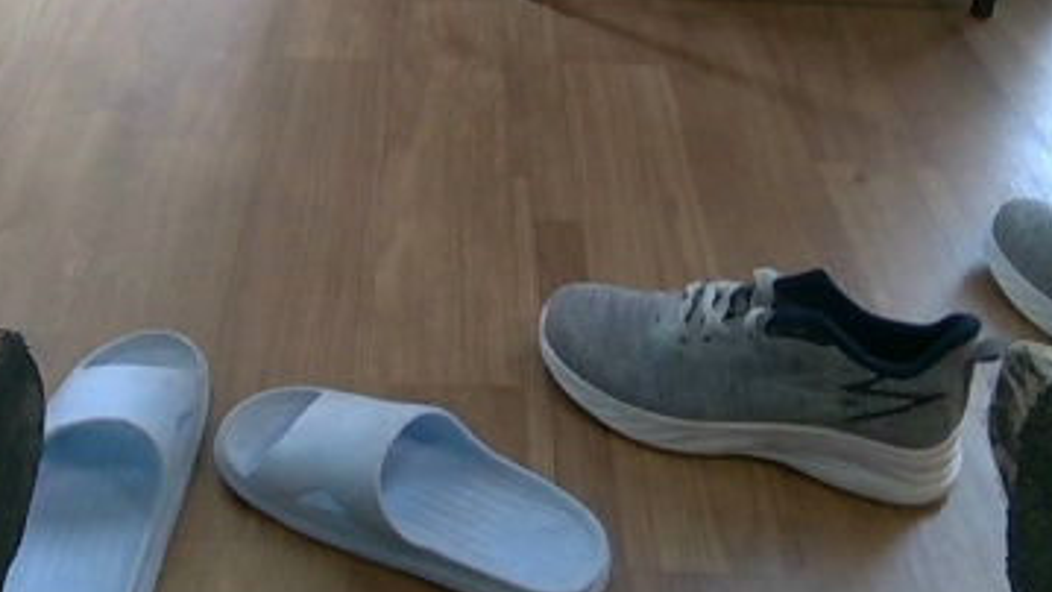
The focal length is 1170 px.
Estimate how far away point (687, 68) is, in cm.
109.8
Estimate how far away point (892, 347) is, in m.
0.679
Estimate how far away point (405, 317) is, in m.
0.810
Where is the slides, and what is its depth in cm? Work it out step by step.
Position in the image: (408, 502)
Opposite edges: (226, 415), (611, 565)
Size in pixels = sqrt((611 - 226)^2 + (565 - 415)^2) = 413 px
Real size ≈ 24.1 cm
Depth = focal length * real size / size in pixels = 1170 * 24.1 / 413 = 68.3 cm
